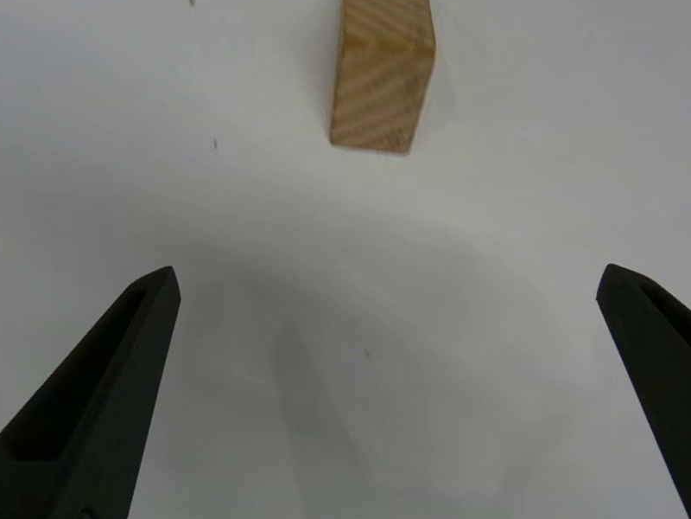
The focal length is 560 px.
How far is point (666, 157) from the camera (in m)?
0.182
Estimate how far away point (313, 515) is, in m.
0.190
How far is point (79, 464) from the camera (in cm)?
7.3
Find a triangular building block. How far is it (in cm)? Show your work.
Position in the image: (382, 72)
Opposite edges: (336, 64), (431, 73)
Span in pixels = √((431 - 336)² + (73 - 64)²) = 95 px
True span ≈ 2.6 cm
Distance = focal length · true span / span in pixels = 560 · 2.6 / 95 = 15.3 cm
